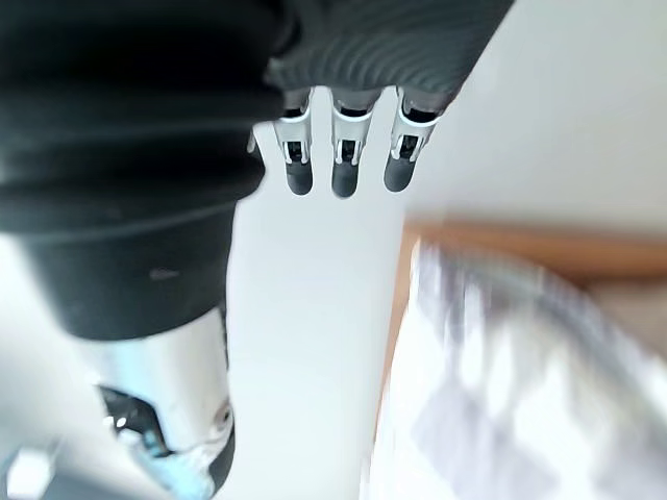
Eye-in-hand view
distance camera the spot at (x=304, y=104) 12.9 centimetres
Using depth, how far is the spot at (x=475, y=33) from the spot at (x=304, y=104)? 7.6 centimetres
How far is the spot at (x=475, y=33) from where the picture was taken? 6.6 centimetres
Work out how far the spot at (x=180, y=477) is from the camera's viewpoint. 9.3 centimetres
How far into the scene is the spot at (x=210, y=335), counting from the camera? 8.1 centimetres
Let me know the depth of the spot at (x=286, y=57). 6.4 centimetres
Looking at this photo, what's the depth of the spot at (x=215, y=234)? 6.7 centimetres
